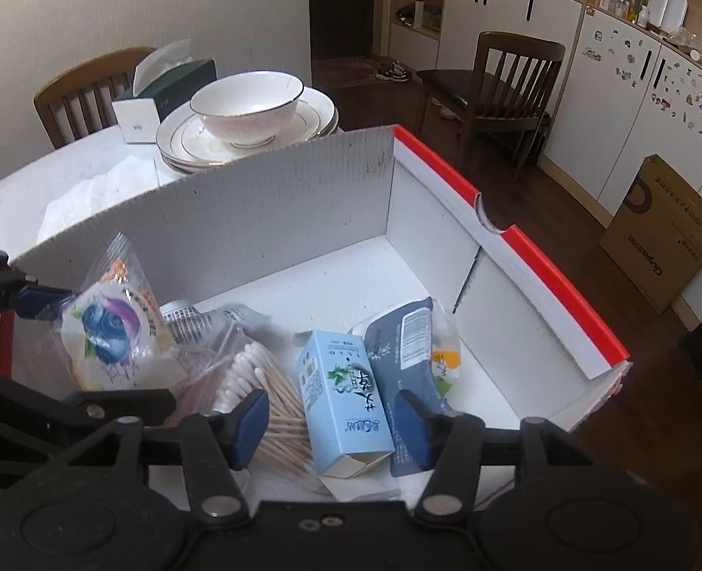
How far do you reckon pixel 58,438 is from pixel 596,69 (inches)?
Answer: 76.7 in.
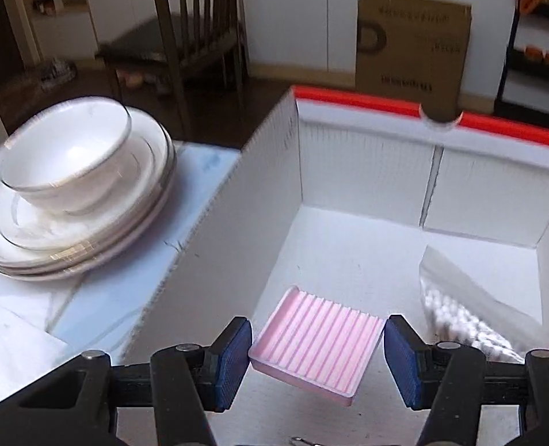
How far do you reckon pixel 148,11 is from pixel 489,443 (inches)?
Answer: 92.2 in.
